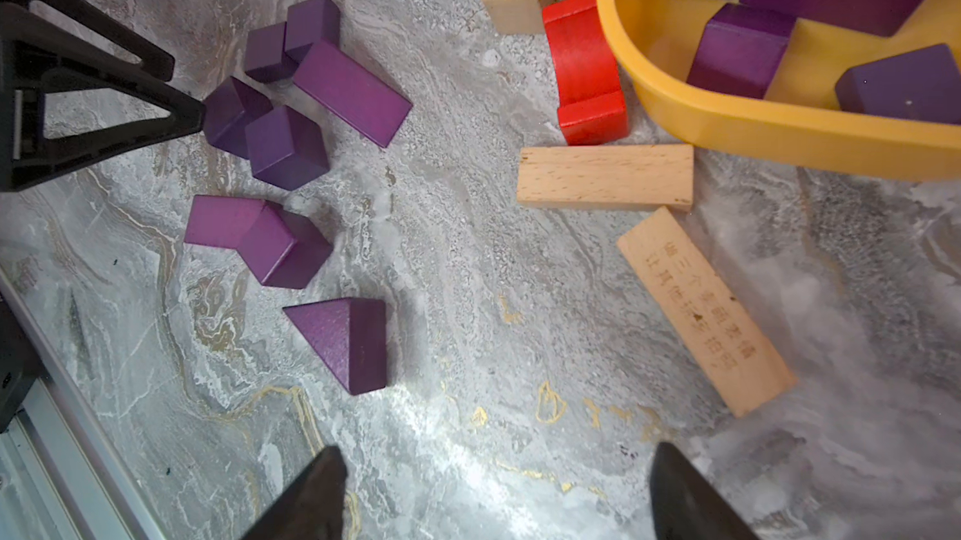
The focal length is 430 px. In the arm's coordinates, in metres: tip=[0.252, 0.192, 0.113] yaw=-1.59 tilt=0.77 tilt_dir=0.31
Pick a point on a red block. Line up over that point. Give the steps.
Red block: pixel (585, 65)
Going straight down, the gripper lands at: (564, 408)
Offset right in the image ~ 0.017 m
Offset up in the image ~ 0.143 m
Image right, in the arm's axes = (cos(yaw), sin(yaw)) = (cos(-1.59), sin(-1.59)) = (-0.019, -1.000)
Image up, in the arm's axes = (-sin(yaw), cos(yaw)) = (1.000, -0.019)
Move = offset right * image right + offset up * image up = 0.017 * (-0.019, -1.000) + 0.143 * (1.000, -0.019) = (0.143, -0.020) m
Goal = tip + move = (0.252, 0.192) + (0.143, -0.020) = (0.395, 0.172) m
Distance to move = sqrt(0.143**2 + (-0.020)**2) = 0.144 m
Lined up to begin with (within 0.02 m)? 0.144 >= 0.02, so no
